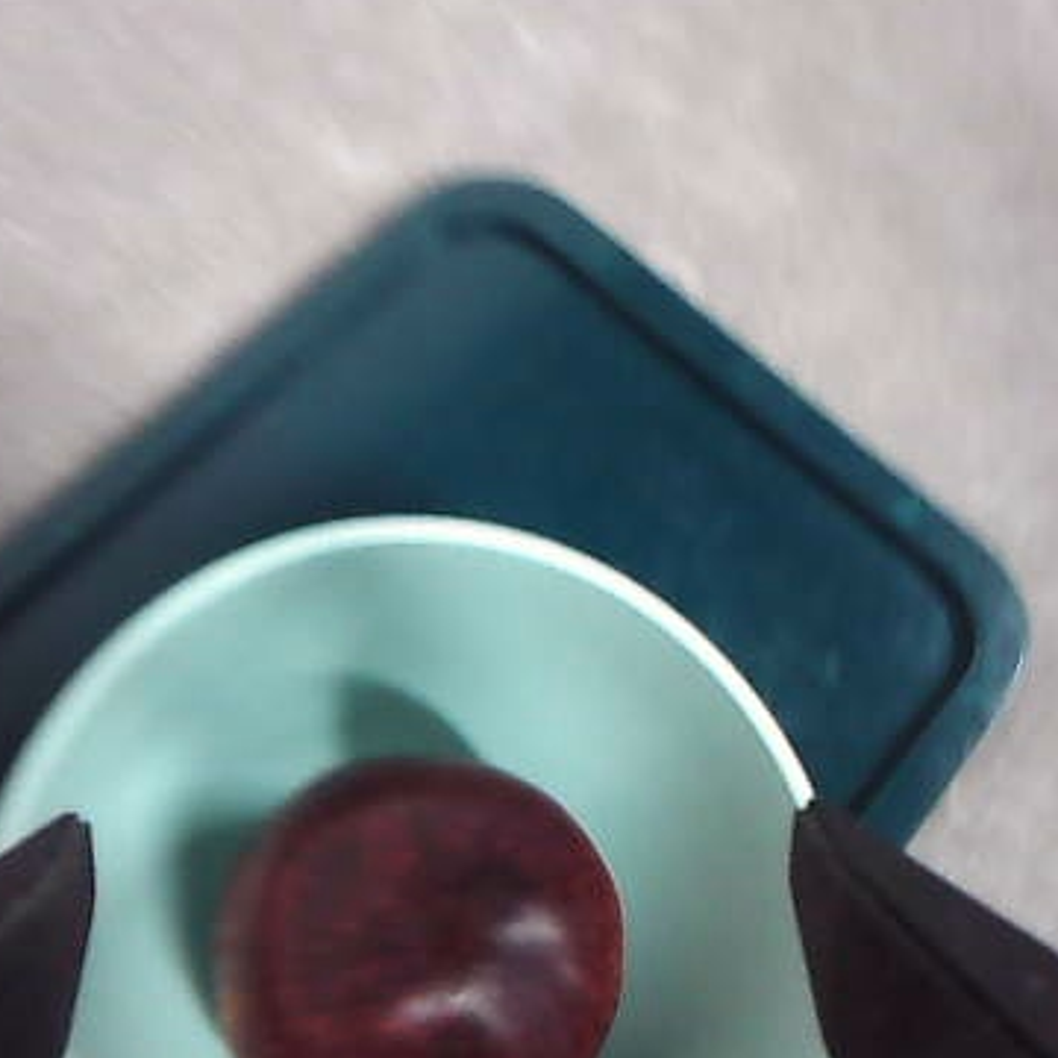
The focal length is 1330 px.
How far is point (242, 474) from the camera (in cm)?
26.7
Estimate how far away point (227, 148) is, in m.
0.301
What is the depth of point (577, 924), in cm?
19.3
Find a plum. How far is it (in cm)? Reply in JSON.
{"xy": [418, 962], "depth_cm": 18.5}
